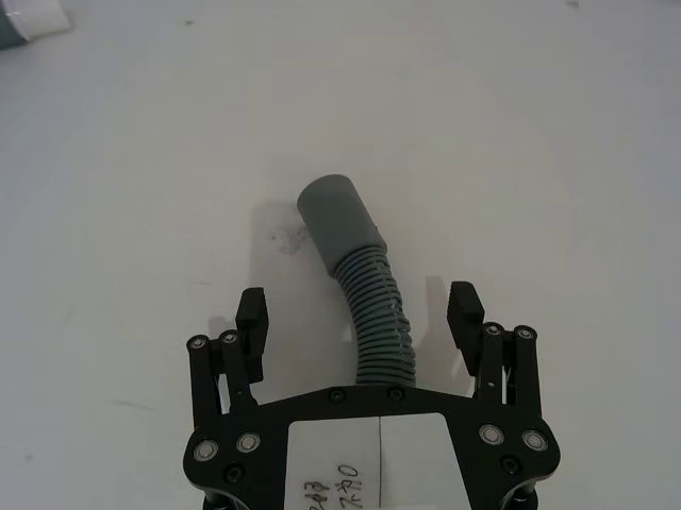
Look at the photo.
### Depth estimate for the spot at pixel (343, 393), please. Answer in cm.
About 11.9 centimeters

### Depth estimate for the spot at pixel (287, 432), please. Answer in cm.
About 10.7 centimeters

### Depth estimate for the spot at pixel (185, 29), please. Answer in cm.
About 27.6 centimeters

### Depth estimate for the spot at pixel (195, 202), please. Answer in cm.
About 22.5 centimeters

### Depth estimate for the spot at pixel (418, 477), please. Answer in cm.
About 9.4 centimeters

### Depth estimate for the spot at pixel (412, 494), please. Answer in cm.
About 9.0 centimeters

